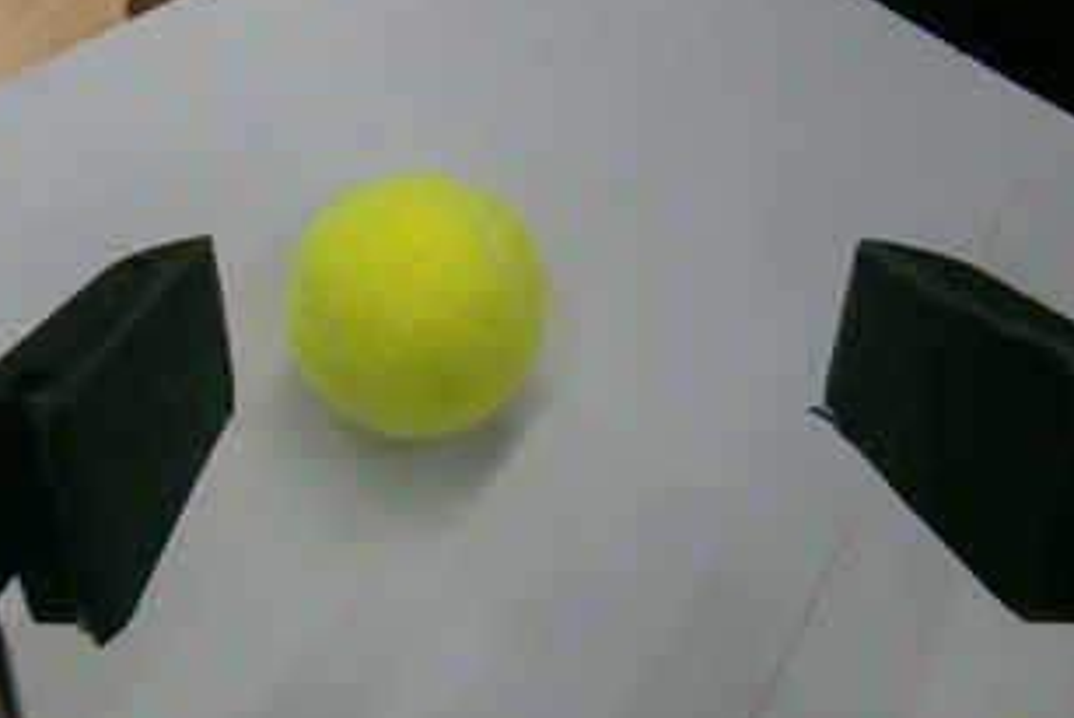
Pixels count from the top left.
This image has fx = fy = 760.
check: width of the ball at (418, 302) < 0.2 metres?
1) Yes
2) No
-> 1
